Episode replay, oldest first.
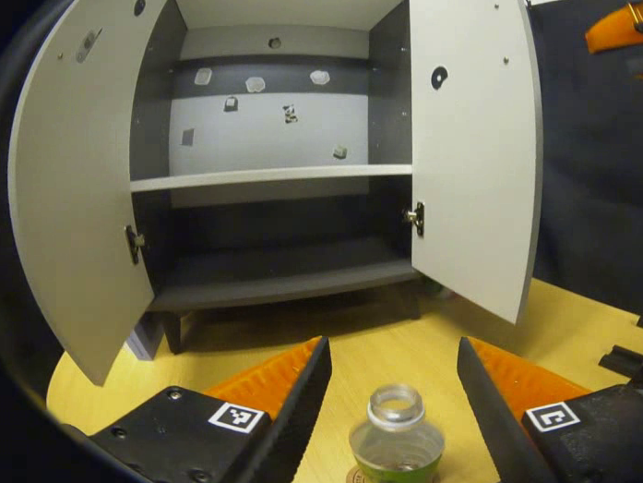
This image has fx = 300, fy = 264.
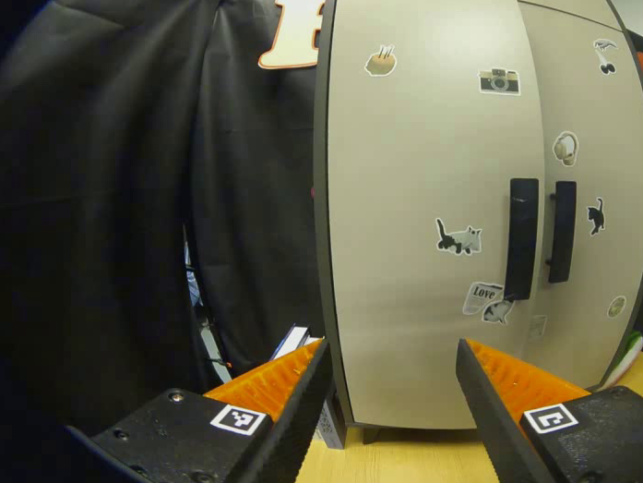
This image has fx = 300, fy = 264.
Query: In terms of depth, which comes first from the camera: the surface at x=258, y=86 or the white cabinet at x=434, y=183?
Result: white cabinet at x=434, y=183
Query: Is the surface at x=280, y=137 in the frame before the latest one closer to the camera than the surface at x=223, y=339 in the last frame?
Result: yes
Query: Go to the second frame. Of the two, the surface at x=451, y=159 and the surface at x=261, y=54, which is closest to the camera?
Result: surface at x=451, y=159
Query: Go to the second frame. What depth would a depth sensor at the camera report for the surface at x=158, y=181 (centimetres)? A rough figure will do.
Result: 57
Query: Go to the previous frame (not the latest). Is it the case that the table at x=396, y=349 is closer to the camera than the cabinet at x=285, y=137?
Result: yes
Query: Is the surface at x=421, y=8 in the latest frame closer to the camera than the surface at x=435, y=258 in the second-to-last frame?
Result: yes
